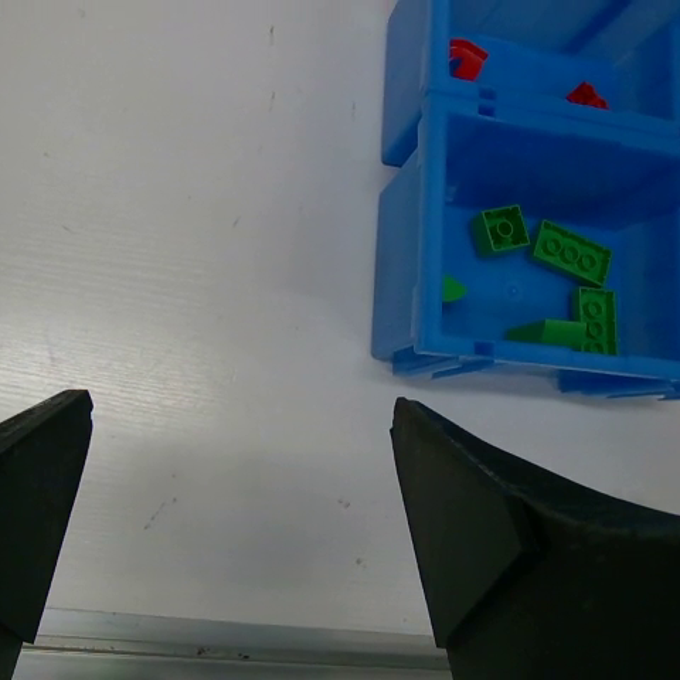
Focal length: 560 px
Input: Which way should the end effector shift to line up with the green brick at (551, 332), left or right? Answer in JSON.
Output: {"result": "right"}
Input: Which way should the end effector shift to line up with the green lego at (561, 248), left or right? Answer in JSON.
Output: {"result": "right"}
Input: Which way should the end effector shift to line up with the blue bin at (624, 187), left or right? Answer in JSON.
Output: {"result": "right"}
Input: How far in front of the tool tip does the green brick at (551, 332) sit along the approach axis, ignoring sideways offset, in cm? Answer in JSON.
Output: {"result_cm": 16.4}
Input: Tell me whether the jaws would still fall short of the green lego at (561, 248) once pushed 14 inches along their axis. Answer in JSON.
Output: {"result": false}
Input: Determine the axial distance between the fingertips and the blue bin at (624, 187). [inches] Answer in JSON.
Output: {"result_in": 9.7}
